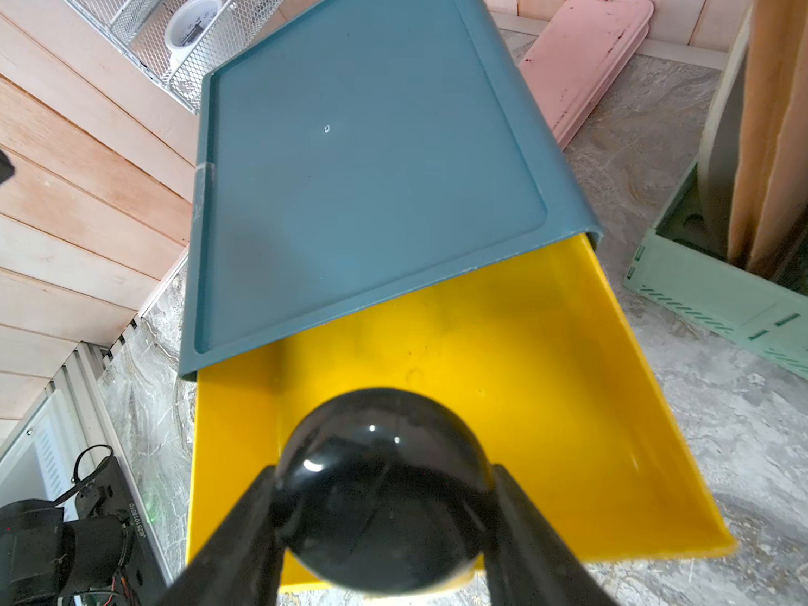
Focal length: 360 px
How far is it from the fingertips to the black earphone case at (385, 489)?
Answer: That's about 0.026 meters.
